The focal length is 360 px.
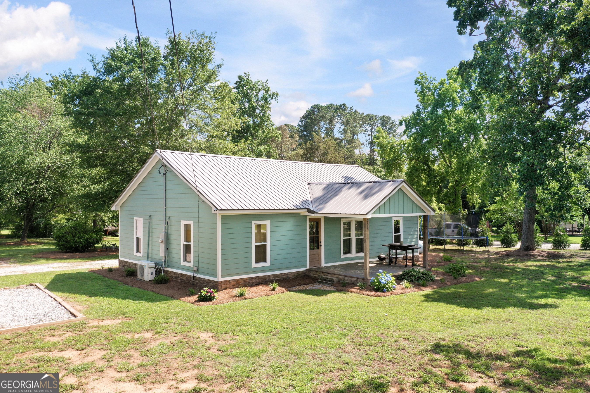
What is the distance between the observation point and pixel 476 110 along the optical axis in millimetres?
19812

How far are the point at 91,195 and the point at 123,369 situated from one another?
2141 centimetres

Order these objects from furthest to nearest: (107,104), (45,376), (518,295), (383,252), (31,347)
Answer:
1. (107,104)
2. (383,252)
3. (518,295)
4. (31,347)
5. (45,376)

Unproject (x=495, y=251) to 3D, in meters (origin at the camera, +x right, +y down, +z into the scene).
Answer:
(12.96, 3.55, 23.55)

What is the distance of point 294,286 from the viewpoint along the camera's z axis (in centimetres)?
1327

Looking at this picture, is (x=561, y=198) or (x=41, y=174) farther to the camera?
(x=41, y=174)

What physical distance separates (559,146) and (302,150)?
106 ft

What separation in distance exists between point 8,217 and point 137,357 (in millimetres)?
30247

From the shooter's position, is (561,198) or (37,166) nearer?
(561,198)

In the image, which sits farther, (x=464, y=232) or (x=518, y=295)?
(x=464, y=232)

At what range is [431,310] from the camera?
980 cm

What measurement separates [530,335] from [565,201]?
8.30 m

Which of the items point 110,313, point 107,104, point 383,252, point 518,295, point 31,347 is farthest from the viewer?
point 107,104

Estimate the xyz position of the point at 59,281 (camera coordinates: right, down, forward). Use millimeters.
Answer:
(-9176, 3332, 14219)

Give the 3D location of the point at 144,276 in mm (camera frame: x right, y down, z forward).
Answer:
(-5961, 3182, 14430)

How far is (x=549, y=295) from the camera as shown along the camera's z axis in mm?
11906

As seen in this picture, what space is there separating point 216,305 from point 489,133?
16956 mm

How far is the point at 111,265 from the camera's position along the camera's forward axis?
62.5 ft

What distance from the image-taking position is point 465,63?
64.8 feet

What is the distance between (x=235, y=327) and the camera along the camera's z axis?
8352 mm

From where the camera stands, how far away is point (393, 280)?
1265cm

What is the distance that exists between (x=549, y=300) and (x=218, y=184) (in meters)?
11.7

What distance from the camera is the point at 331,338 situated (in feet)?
24.6
